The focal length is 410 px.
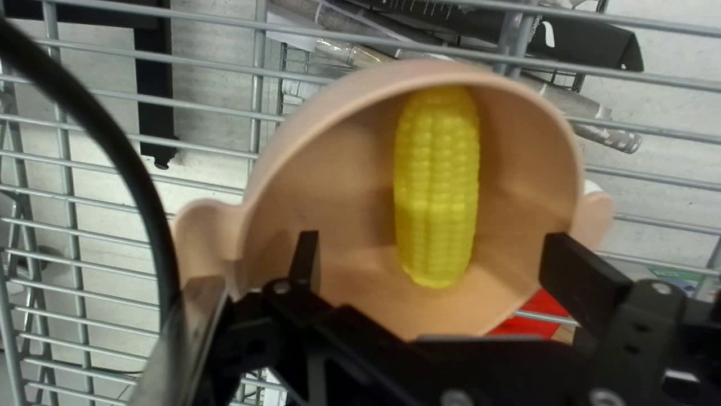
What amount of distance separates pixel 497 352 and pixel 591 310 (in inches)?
2.20

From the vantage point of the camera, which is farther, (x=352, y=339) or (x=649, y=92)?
(x=649, y=92)

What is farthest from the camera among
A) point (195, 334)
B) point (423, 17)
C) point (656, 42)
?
point (656, 42)

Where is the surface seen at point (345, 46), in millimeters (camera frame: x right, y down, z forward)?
(-25, -259, 678)

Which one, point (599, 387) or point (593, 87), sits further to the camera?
point (593, 87)

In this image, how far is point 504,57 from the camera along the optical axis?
0.172 m

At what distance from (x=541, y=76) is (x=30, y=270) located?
2.279 feet

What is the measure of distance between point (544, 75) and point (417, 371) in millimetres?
703

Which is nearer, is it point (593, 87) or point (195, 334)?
point (195, 334)

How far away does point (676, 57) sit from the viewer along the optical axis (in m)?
0.722

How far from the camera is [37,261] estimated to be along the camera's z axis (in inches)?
10.34

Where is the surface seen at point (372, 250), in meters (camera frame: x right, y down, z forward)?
(0.006, 0.023, 0.204)

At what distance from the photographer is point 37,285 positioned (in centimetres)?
24.6

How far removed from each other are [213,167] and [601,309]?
0.923m

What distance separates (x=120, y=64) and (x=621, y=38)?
91.7cm

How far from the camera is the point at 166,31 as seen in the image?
78.9cm

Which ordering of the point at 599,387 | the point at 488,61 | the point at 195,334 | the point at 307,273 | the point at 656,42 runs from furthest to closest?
1. the point at 656,42
2. the point at 488,61
3. the point at 307,273
4. the point at 195,334
5. the point at 599,387

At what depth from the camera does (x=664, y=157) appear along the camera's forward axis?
30.46 inches

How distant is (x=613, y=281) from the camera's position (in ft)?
0.381

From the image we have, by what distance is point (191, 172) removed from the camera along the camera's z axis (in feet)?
3.132

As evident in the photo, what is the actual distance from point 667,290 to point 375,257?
0.120 meters

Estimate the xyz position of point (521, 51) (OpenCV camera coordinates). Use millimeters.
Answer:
(68, -64, 174)

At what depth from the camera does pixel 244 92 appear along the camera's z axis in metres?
0.875
